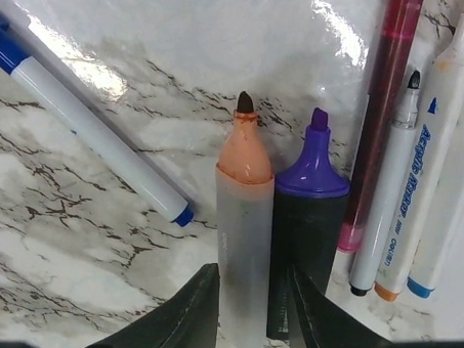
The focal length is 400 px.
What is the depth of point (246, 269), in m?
0.145
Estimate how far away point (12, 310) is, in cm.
17.9
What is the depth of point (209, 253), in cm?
16.4
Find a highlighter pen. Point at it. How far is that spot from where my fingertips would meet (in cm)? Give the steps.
Where the fingertips would meet: at (252, 273), depth: about 14.9 cm
Highlighter pen: at (445, 90), depth: about 12.2 cm
Forward = object depth - fingertip depth = 12.2 - 14.9 = -2.7 cm
Right of the fingertips: about 6.0 cm
Down from the fingertips: about -5.9 cm
Distance = sqrt(forward^2 + right^2 + down^2) = sqrt((-2.7)^2 + 6.0^2 + (-5.9)^2) = 8.8 cm
